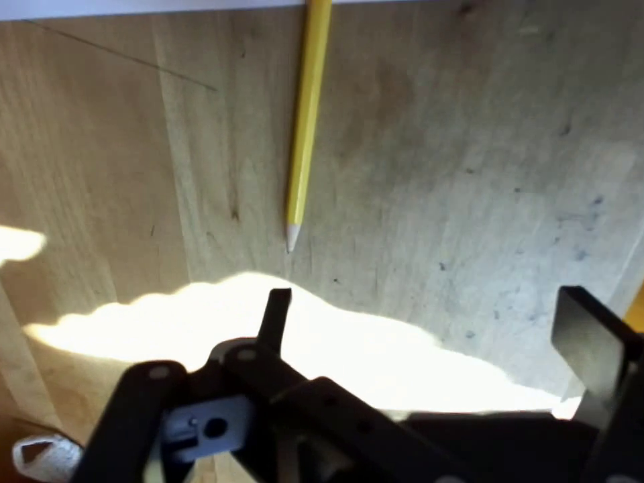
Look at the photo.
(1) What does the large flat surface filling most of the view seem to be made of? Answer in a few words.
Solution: Wood
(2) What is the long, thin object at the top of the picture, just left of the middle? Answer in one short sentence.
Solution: It is a yellow pencil.
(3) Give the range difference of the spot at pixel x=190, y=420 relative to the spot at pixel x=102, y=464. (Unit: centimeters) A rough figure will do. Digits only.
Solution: 3
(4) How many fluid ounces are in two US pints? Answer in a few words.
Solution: 32 fluid ounces
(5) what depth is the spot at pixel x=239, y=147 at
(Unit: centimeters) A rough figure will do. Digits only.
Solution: 19
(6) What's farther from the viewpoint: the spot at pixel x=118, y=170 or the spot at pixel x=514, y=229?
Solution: spot at pixel x=118, y=170
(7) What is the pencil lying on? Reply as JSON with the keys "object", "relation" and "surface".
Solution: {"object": "pencil", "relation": "on", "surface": "wooden surface"}
